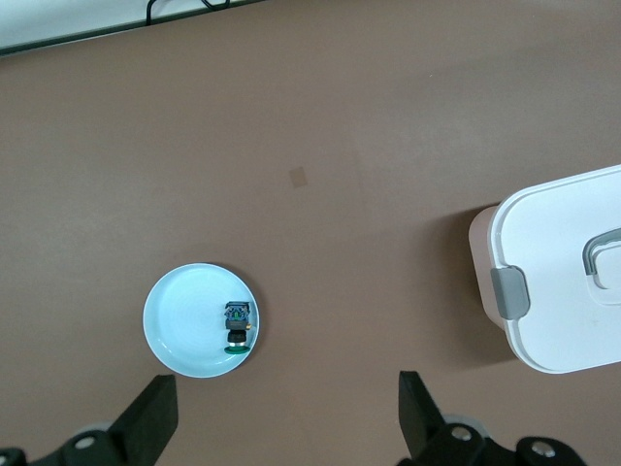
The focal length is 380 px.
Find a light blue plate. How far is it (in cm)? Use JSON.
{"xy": [184, 319], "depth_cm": 60.5}
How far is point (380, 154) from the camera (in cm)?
59.8
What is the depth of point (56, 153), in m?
0.598
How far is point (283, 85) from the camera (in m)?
0.594
